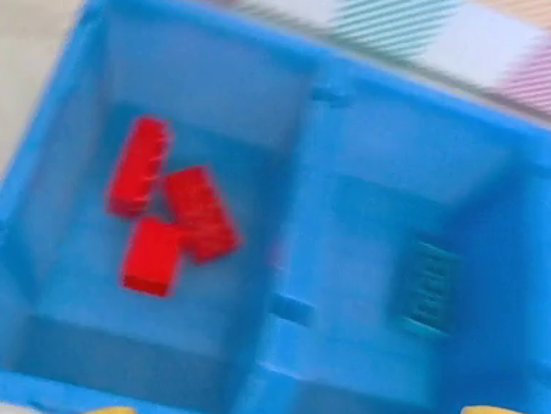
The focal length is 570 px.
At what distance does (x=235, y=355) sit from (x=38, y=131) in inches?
6.76

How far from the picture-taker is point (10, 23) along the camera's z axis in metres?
0.43

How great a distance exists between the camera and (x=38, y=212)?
0.31 meters

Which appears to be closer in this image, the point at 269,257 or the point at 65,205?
the point at 269,257

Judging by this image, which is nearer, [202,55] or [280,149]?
[202,55]

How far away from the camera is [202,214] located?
1.252ft

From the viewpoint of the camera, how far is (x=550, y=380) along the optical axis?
1.000 ft

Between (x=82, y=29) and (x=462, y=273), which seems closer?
(x=82, y=29)

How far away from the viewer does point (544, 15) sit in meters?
0.47

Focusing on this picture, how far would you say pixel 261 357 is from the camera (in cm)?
27.0

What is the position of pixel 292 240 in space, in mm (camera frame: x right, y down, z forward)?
(9, 17, 297)

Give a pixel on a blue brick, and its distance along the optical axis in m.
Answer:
[424,286], 0.417 m

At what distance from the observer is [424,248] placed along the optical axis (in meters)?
0.42

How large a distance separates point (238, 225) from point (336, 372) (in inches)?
4.92

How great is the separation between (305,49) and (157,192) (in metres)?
0.14

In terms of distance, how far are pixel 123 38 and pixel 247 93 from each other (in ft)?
0.28

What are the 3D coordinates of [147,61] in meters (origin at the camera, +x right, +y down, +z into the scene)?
(-0.084, -0.096, 0.380)

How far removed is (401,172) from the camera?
44.1 cm
